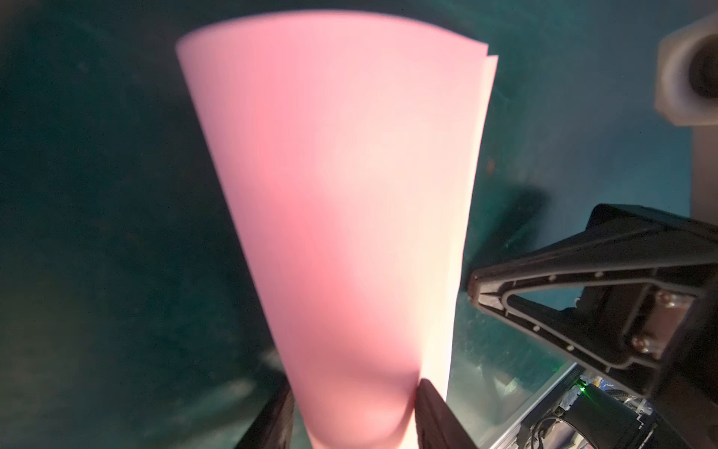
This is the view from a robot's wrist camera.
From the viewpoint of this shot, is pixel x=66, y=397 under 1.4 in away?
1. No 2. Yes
1
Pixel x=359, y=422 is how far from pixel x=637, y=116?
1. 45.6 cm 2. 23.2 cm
2
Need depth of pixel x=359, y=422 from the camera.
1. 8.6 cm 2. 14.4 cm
1
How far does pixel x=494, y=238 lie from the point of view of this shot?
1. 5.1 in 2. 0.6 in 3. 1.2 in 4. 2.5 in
1
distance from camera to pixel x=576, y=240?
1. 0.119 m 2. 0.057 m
1
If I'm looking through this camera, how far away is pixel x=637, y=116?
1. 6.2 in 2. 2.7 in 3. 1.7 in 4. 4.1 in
1
